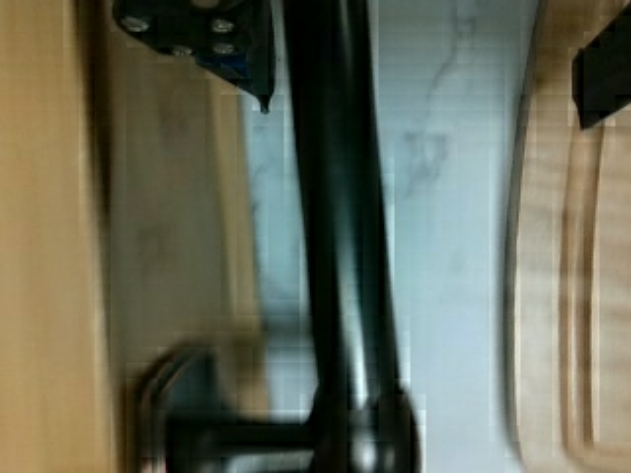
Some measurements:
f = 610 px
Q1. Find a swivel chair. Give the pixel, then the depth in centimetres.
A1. I can't spot any swivel chair.

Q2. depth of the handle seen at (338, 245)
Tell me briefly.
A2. Estimated at 14.9 cm.

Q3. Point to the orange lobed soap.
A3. I don't see any orange lobed soap in this image.

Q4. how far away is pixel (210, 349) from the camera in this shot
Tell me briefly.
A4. About 18.7 cm.

